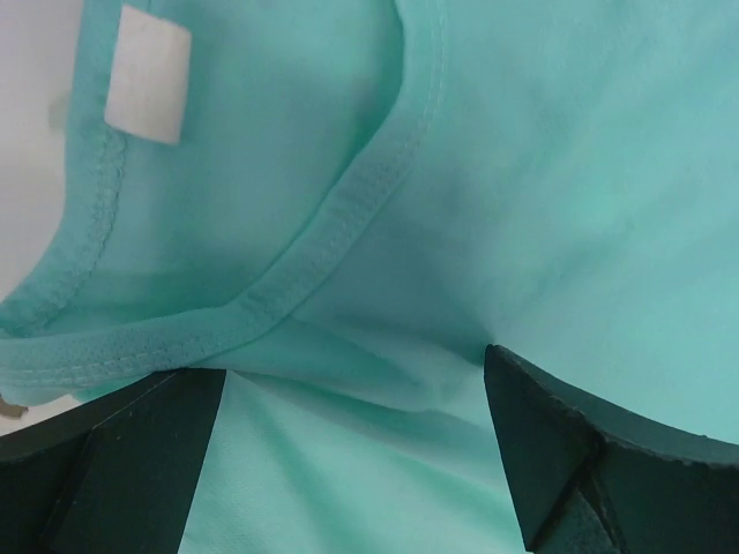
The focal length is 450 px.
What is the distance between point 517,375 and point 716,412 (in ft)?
0.42

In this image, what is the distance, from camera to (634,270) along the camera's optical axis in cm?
15.1

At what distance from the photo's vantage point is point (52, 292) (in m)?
0.12

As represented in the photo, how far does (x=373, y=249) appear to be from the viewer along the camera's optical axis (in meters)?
0.14

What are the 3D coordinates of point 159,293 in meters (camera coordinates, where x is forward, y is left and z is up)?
(0.128, 0.062, -0.004)

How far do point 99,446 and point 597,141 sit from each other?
14.4 centimetres

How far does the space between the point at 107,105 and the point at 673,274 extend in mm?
180

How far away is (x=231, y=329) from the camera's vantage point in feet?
0.41

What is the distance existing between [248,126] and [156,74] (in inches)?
0.97

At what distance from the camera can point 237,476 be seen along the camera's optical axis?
157 mm

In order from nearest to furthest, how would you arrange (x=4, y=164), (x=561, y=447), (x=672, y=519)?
1. (x=672, y=519)
2. (x=561, y=447)
3. (x=4, y=164)

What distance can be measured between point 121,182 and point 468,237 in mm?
99

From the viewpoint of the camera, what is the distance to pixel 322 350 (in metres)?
0.14

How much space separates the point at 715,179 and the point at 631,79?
45 mm

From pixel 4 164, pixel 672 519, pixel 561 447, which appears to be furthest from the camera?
pixel 4 164

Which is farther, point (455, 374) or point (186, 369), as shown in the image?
point (455, 374)

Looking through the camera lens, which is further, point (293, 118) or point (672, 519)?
point (293, 118)

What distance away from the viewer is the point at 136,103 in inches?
4.45

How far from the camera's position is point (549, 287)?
5.90 inches

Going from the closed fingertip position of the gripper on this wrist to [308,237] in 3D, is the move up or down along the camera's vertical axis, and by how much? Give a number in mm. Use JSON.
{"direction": "up", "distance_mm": 37}

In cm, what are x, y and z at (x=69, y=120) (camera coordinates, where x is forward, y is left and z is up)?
(11.3, 7.8, 4.1)

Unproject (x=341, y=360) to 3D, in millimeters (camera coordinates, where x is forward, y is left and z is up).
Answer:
(139, 11, -25)

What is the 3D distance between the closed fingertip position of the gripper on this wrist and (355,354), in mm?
8

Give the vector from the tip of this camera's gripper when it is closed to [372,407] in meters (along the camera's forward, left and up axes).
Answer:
(0.003, -0.007, -0.018)

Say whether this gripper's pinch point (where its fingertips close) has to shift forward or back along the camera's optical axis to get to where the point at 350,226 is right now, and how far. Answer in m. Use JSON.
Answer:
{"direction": "back", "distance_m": 0.018}

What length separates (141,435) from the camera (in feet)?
0.31
